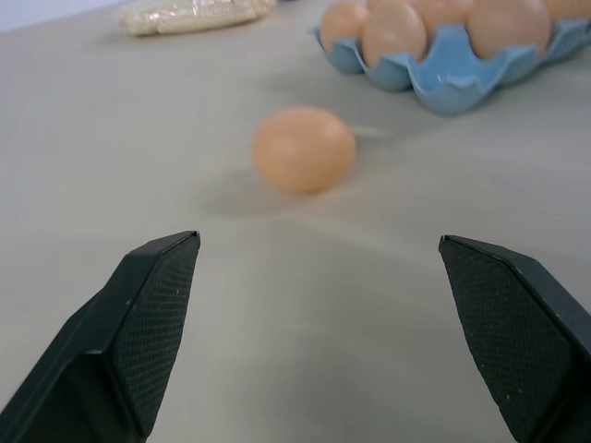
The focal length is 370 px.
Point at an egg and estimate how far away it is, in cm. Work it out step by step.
Position in the image: (304, 149)
Endpoints: (251, 150), (355, 150)
Size in the image = 355 - 251 = 104 px
True size ≈ 4.9 cm
Distance = focal length × true size / size in the image = 370 × 4.9 / 104 = 17.4 cm
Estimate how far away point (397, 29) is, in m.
0.22
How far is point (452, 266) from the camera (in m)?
0.10
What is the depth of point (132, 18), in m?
0.41
